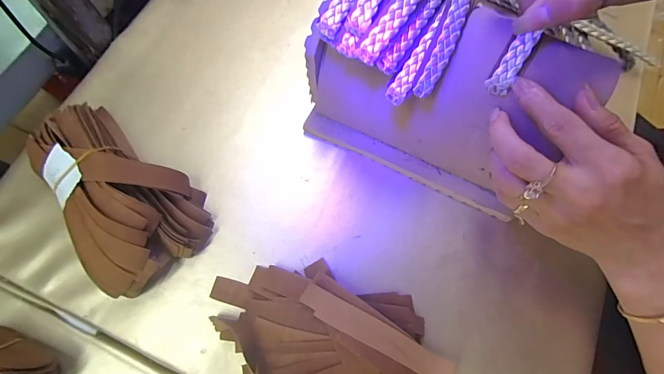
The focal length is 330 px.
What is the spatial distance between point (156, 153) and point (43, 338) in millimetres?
174

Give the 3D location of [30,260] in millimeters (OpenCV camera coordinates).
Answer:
(-253, 61, 278)

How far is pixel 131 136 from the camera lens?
0.317 metres

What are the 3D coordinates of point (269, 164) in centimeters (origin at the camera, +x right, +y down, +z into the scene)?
(-5.9, -2.1, 31.3)

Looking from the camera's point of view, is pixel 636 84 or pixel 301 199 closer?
pixel 301 199

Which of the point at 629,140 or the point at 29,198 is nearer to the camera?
the point at 629,140

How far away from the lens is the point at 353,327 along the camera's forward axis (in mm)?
241

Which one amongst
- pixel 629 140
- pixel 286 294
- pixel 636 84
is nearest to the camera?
pixel 629 140

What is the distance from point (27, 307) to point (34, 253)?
43 mm

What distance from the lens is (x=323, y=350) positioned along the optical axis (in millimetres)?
239

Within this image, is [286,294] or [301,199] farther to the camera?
[301,199]

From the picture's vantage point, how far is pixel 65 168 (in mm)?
267

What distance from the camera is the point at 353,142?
0.310 meters

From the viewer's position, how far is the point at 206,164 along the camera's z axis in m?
0.312

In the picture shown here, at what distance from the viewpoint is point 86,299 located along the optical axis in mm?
272

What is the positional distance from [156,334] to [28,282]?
0.116 m

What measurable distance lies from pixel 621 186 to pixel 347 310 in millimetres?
184

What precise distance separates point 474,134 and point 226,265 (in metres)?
0.228

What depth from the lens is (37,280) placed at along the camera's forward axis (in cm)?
27.3

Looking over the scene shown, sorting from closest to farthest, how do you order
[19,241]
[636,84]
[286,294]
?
1. [286,294]
2. [19,241]
3. [636,84]

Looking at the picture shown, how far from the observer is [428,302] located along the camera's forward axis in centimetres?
27.9

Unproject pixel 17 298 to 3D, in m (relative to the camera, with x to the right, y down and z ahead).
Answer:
(-0.260, 0.092, 0.274)

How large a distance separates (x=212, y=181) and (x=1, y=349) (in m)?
0.188
